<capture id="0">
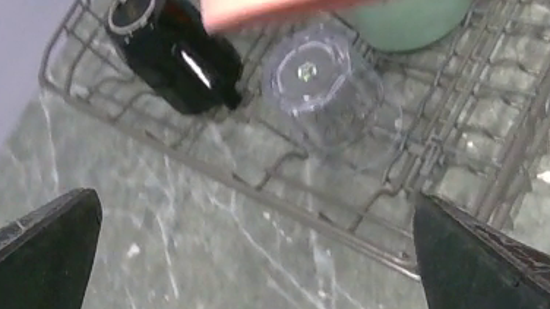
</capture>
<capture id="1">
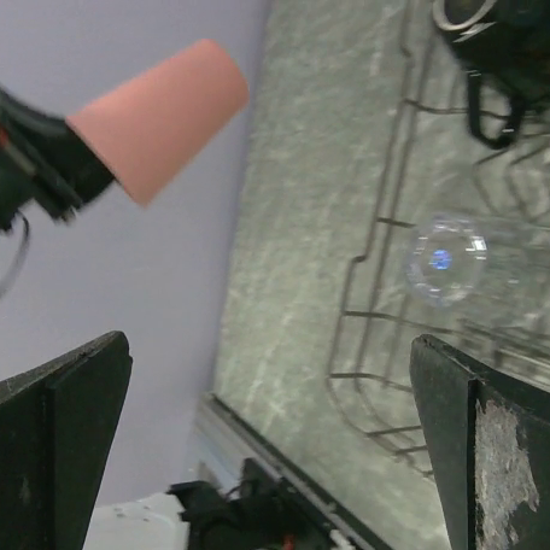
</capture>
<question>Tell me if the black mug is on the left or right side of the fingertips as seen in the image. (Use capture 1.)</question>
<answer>right</answer>
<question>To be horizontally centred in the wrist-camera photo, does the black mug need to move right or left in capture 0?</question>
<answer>right</answer>
